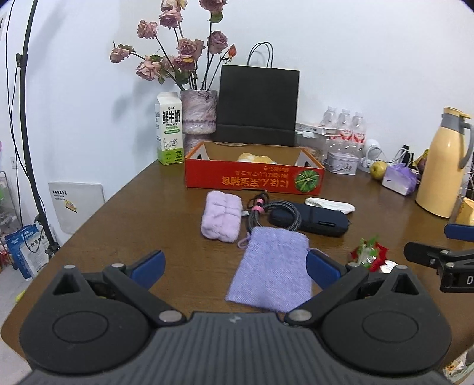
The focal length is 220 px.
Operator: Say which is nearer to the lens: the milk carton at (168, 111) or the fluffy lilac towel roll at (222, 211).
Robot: the fluffy lilac towel roll
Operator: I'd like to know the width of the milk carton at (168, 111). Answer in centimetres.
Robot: approx. 8.0 centimetres
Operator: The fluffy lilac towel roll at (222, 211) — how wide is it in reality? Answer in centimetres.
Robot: approx. 5.6 centimetres
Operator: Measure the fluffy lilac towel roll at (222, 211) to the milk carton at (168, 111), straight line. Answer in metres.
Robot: approx. 0.445 metres
